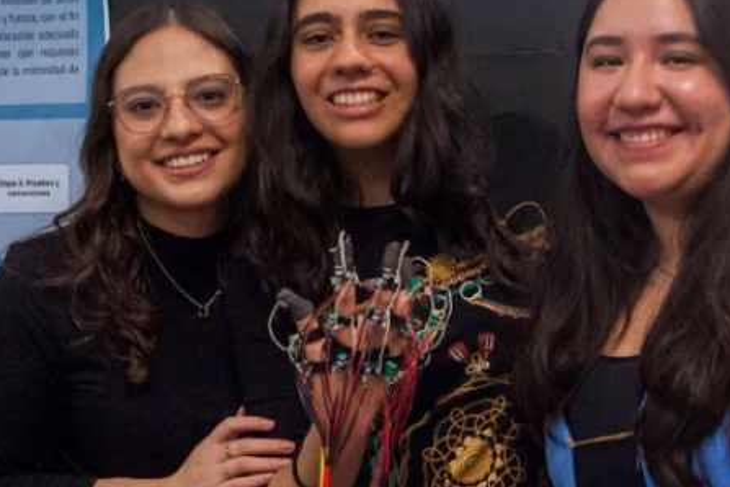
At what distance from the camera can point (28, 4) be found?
1919 mm

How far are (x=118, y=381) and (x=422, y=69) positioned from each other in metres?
0.62

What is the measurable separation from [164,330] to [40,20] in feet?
2.27

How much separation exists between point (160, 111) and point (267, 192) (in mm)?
192

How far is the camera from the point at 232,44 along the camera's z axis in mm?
1613

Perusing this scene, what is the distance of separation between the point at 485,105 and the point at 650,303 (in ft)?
1.82

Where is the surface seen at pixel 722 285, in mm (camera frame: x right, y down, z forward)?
(403, 47, 1215)

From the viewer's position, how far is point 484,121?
171cm

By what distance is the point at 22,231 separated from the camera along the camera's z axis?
194 centimetres

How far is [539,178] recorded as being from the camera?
1.79 m

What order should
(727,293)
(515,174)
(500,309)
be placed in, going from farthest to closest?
(515,174) → (500,309) → (727,293)

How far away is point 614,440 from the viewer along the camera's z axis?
51.3 inches

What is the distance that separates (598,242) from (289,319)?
0.43 meters

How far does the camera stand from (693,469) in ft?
3.99

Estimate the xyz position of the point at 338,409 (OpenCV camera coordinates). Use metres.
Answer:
(-0.03, 0.18, 1.14)

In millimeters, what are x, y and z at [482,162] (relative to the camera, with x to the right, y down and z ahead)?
(171, -117, 1571)

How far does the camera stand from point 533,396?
4.48 feet

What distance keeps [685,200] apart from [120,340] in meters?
0.79

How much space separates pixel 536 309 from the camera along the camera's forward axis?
1.42m

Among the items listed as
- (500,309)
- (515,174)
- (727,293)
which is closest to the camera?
(727,293)

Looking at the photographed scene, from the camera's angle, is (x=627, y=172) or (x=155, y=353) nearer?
(x=627, y=172)

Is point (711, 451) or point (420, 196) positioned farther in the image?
point (420, 196)

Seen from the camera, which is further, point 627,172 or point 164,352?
point 164,352
